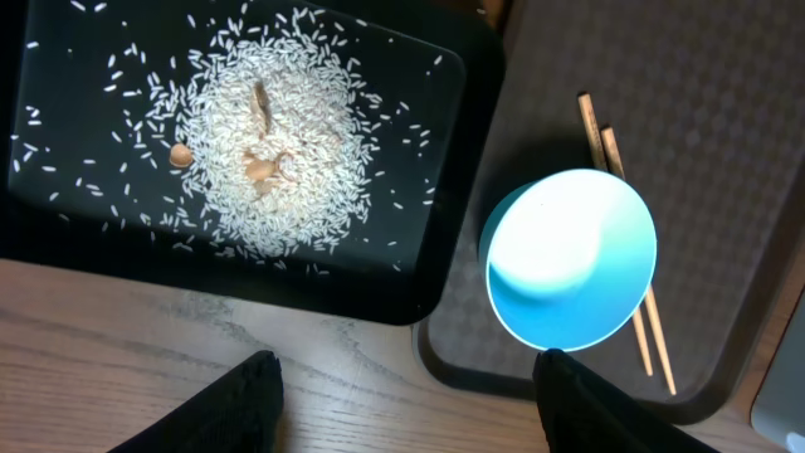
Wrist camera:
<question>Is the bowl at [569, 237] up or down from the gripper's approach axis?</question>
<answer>Down.</answer>
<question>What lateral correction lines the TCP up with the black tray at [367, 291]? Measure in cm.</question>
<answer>2.5 centimetres left.</answer>
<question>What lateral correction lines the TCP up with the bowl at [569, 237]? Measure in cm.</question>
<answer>12.2 centimetres right.</answer>
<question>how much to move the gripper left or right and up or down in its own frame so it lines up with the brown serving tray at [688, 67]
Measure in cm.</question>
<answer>21.2 centimetres right; 4.7 centimetres up.</answer>
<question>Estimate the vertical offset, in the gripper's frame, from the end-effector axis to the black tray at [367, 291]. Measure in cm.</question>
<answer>9.3 centimetres down.</answer>
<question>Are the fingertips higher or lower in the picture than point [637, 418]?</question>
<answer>Higher.</answer>
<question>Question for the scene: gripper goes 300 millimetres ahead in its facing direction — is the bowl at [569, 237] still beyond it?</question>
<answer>Nope.</answer>
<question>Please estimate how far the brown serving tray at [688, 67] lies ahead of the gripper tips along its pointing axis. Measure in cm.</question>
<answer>25.3 centimetres.</answer>
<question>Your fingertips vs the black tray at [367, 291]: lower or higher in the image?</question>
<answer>Lower.</answer>
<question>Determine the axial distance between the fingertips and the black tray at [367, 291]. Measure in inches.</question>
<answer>6.5 inches.</answer>
